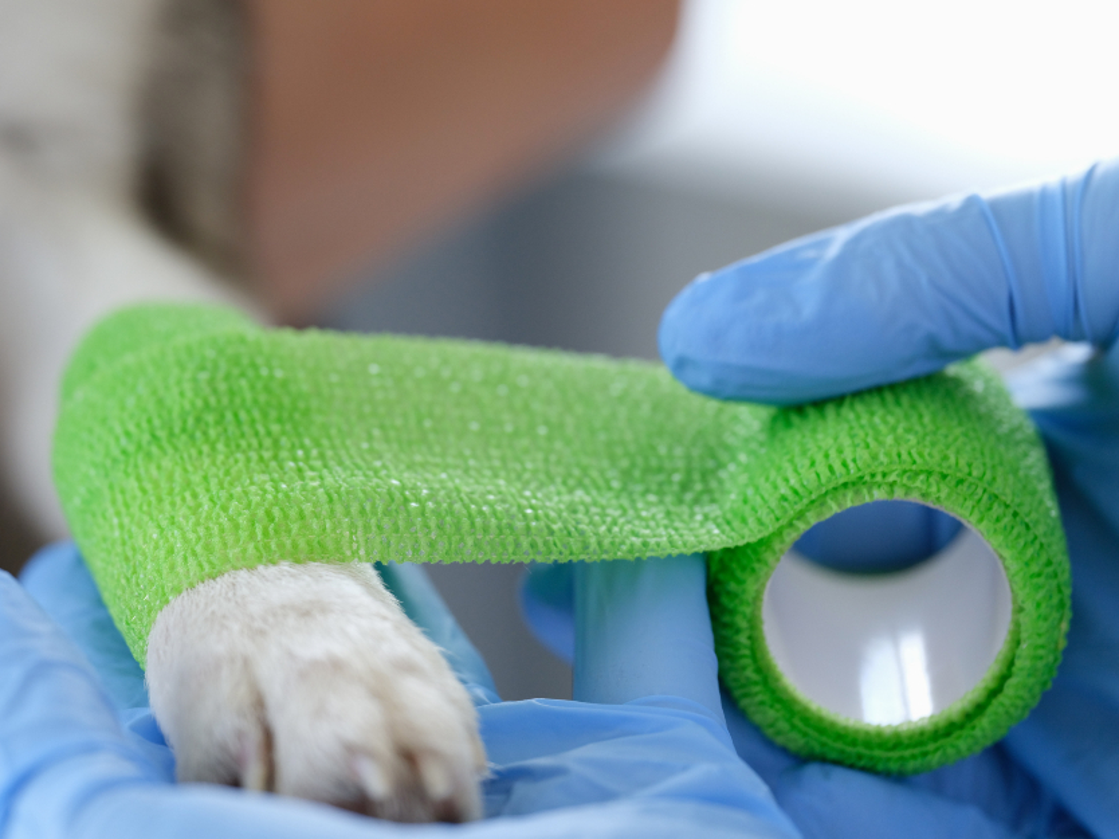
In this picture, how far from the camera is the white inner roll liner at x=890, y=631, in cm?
Close to 22.3cm.
